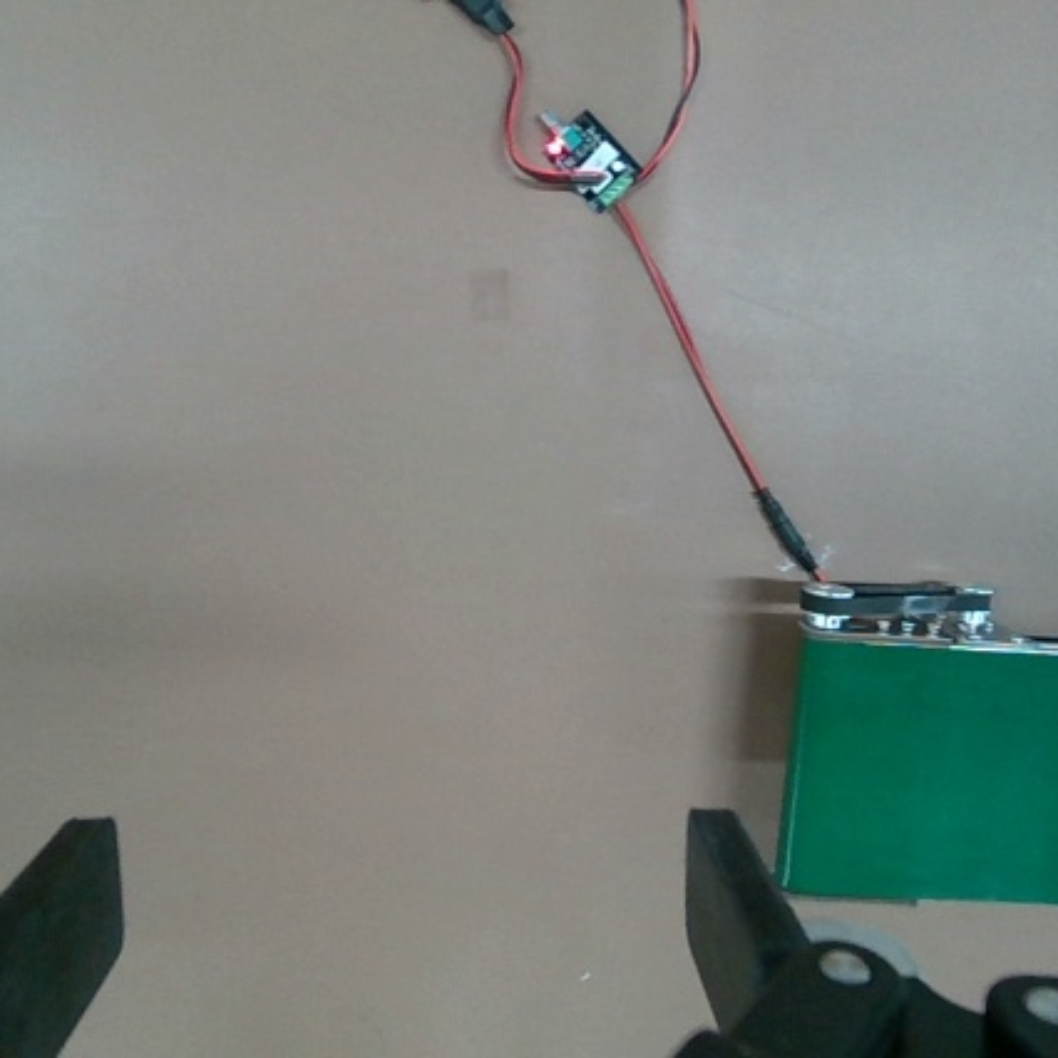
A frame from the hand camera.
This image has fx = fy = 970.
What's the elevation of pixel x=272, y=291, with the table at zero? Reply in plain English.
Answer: Pixel x=272, y=291 is 0.000 m above the table.
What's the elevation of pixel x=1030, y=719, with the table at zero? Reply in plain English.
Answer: Pixel x=1030, y=719 is 0.069 m above the table.
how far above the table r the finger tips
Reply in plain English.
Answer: The tool tip's height over the table is 0.416 m.
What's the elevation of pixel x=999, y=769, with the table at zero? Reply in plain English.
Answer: Pixel x=999, y=769 is 0.069 m above the table.
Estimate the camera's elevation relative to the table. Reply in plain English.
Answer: The camera is 0.571 m above the table.
